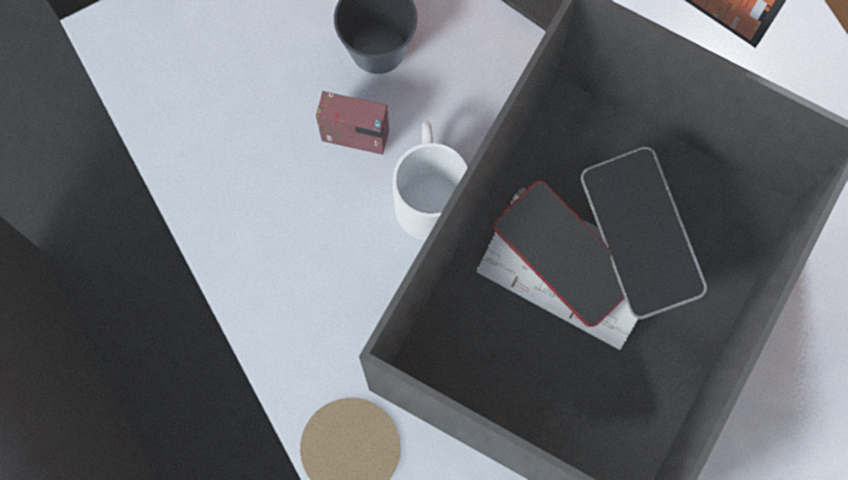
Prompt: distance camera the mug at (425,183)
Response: It's about 1.40 m away.

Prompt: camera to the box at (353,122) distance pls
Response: 1.33 m or so.

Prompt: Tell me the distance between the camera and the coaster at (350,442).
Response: It's roughly 1.33 m from the lens.

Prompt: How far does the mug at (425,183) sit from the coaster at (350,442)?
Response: Looks like 0.28 m.

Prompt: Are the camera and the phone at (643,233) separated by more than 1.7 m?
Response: no

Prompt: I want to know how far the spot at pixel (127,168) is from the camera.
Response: About 2.10 m from the camera.

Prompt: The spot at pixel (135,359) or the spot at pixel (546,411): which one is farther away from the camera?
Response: The spot at pixel (135,359) is the farther one.

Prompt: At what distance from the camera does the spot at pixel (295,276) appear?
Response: Its depth is about 1.38 m.

